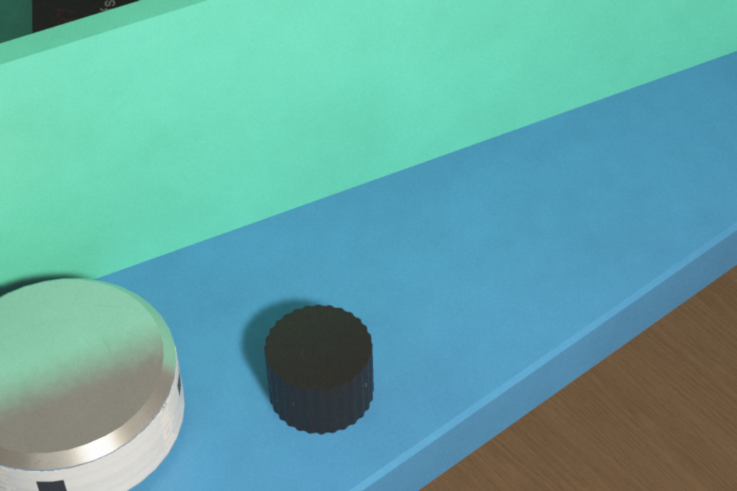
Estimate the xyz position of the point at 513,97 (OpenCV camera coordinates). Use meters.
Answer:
(0.062, -0.063, 0.659)

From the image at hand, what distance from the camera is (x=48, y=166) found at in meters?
0.570

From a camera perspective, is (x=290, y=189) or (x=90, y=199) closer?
(x=90, y=199)

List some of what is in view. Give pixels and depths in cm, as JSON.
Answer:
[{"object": "cap", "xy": [319, 369], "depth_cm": 55.6}]

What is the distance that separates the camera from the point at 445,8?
1.983ft

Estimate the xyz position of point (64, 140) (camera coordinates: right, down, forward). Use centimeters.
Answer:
(-11.0, -3.8, 56.5)

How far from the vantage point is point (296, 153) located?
0.624 metres

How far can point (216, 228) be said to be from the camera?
634mm

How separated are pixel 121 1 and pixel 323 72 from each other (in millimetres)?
152

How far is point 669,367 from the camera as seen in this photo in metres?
1.656

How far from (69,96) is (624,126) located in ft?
0.817

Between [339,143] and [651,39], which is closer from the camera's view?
[339,143]

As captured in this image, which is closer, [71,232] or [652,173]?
[71,232]

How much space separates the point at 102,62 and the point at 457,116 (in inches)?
6.59

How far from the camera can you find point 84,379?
21.48 inches

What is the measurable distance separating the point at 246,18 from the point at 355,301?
0.121 metres

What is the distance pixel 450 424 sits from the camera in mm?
573

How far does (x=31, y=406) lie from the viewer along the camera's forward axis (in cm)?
53.8
